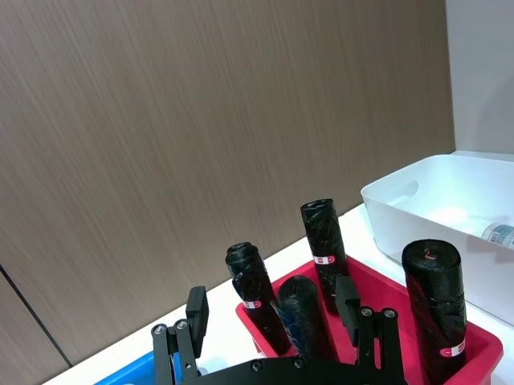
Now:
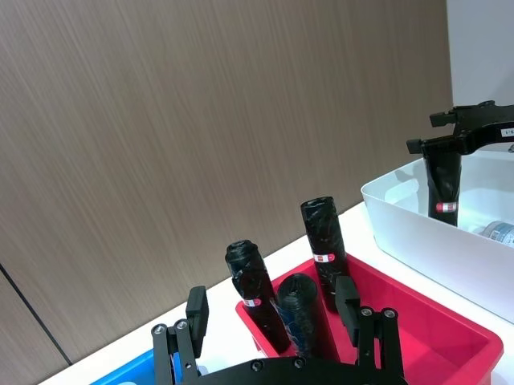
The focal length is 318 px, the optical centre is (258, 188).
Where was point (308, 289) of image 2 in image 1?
[308, 291]
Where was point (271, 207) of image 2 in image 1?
[271, 208]
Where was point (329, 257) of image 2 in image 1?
[329, 259]
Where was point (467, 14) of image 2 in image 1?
[466, 16]
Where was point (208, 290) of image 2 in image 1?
[208, 292]
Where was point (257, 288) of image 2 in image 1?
[257, 290]
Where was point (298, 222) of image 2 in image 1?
[298, 224]
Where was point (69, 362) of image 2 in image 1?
[69, 364]
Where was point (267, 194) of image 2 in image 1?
[267, 196]
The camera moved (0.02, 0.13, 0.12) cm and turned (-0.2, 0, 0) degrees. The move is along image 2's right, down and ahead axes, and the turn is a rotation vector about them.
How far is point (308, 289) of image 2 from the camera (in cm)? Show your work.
Same point in image 1: (308, 291)
Lens distortion: small
Without the rotation = (308, 291) rotated by (0.2, 0, 0) degrees = (308, 290)
Shift in y = 290 − 289 = 1 px, too small to triangulate
Estimated depth ≈ 27.2 cm
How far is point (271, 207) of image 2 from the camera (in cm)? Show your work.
Same point in image 1: (271, 208)
Lens distortion: small
Without the rotation = (271, 208) rotated by (0.2, 0, 0) degrees = (271, 207)
Shift in x = 271 − 271 = 0 px, too small to triangulate
Estimated depth ≈ 62.8 cm
